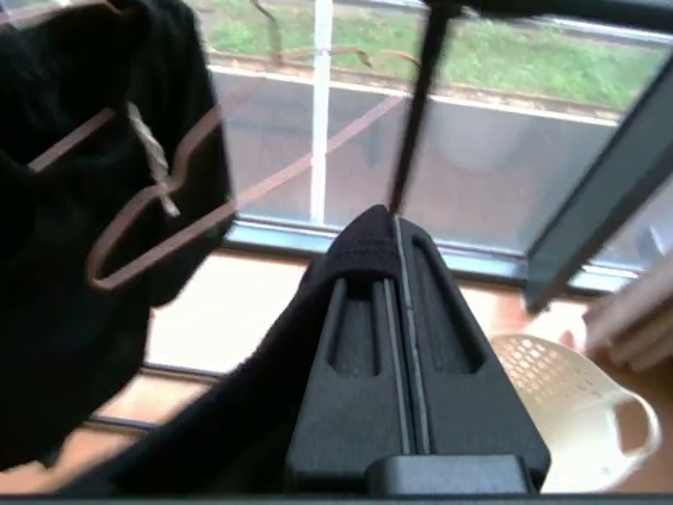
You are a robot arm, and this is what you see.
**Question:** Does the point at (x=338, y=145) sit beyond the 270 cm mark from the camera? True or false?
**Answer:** False.

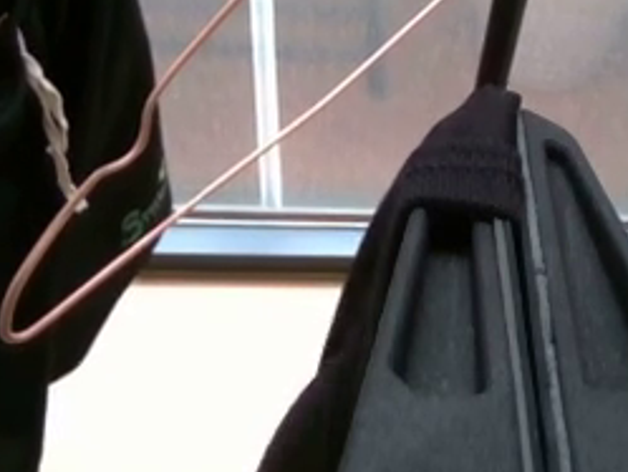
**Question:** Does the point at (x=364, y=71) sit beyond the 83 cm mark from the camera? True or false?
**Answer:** True.

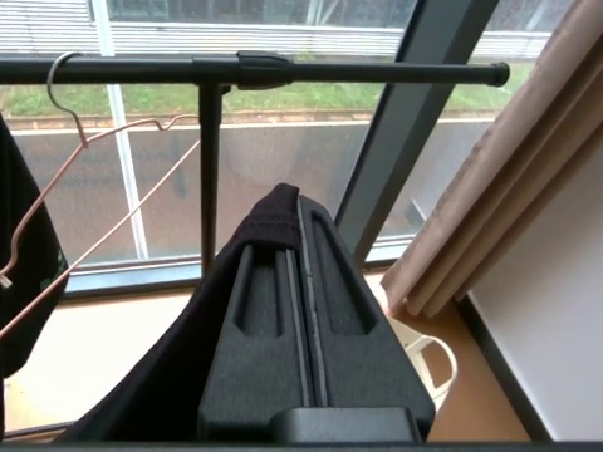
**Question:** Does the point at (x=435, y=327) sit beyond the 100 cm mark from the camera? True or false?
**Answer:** True.

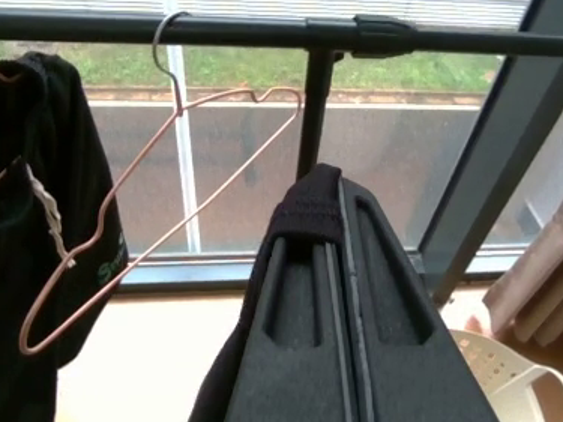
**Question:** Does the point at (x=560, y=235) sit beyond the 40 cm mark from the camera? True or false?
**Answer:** True.

